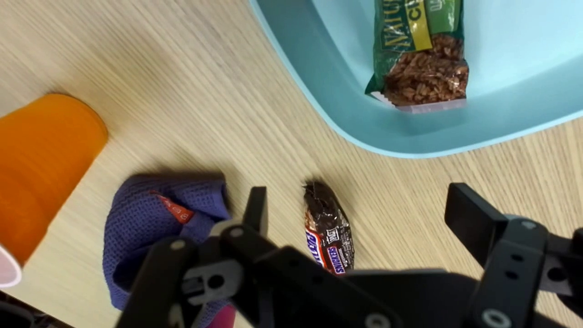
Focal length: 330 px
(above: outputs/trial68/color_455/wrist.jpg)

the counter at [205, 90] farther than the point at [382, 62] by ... 0.067 m
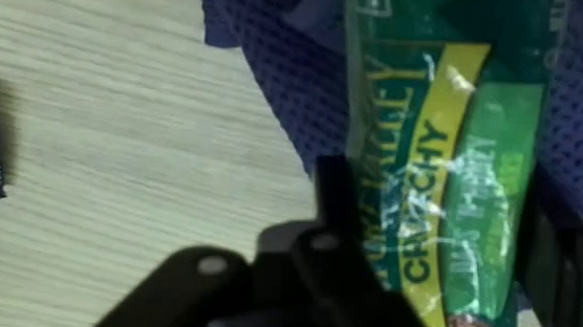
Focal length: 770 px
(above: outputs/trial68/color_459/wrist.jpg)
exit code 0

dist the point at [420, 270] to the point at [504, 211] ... 0.020 m
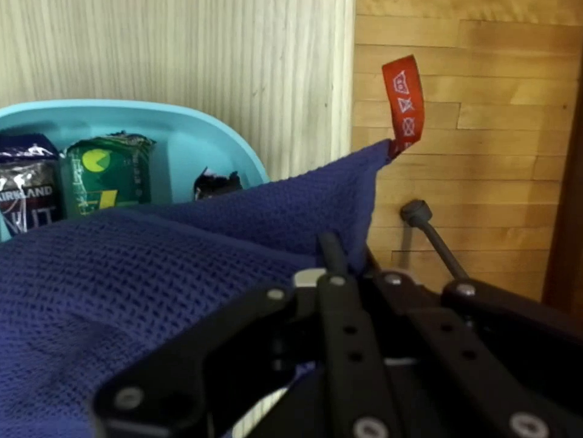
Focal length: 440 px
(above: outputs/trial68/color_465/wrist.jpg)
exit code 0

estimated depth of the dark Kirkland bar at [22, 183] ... 0.226 m
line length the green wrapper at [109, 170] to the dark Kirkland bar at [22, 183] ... 0.046 m
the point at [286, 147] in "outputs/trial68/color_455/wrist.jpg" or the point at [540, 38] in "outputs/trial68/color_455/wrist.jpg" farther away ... the point at [286, 147] in "outputs/trial68/color_455/wrist.jpg"
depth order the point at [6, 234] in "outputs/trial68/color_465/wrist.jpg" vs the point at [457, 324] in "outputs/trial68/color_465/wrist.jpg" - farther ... the point at [6, 234] in "outputs/trial68/color_465/wrist.jpg"
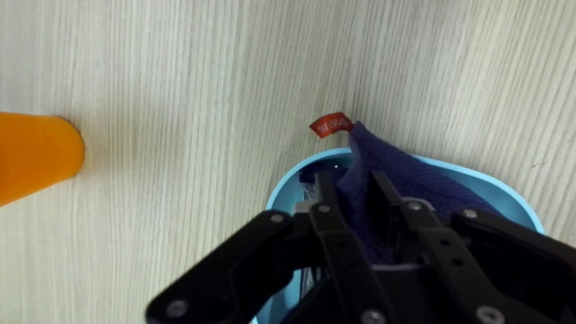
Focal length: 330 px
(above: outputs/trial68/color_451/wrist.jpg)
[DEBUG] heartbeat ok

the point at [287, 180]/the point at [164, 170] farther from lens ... the point at [164, 170]
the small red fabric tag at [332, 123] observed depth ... 0.243 m
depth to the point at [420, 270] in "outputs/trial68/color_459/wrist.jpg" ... 0.150 m
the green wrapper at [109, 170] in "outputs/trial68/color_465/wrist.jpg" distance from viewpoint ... 0.234 m
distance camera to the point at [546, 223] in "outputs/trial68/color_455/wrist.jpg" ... 0.266 m
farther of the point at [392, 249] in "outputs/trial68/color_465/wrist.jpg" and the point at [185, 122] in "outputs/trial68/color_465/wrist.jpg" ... the point at [392, 249] in "outputs/trial68/color_465/wrist.jpg"
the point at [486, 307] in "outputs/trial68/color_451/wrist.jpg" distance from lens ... 0.071 m
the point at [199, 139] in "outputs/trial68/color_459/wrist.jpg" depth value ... 0.312 m
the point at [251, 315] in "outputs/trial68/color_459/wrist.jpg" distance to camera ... 0.118 m
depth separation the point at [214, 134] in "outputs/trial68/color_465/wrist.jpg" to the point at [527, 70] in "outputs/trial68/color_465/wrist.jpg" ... 0.777 m
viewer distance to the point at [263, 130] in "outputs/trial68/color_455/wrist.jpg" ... 0.250 m
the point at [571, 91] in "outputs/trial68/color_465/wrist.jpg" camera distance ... 1.055 m
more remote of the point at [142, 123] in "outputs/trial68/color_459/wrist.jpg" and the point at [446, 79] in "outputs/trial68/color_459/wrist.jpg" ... the point at [142, 123] in "outputs/trial68/color_459/wrist.jpg"
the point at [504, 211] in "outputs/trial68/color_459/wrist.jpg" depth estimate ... 0.145 m
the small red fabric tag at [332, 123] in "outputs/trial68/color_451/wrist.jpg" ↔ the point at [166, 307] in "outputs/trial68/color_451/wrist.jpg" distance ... 0.185 m
